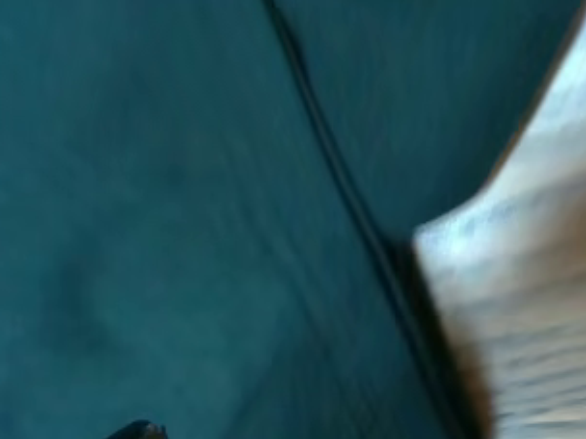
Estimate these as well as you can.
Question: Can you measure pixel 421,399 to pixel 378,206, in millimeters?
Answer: 43 mm

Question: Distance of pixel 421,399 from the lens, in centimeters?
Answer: 13.4 cm

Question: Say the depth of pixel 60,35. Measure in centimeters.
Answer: 15.0 cm

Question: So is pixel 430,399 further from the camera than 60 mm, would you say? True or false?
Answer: True

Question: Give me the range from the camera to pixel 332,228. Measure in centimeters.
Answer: 13.5 cm

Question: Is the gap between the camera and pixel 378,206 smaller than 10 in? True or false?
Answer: True

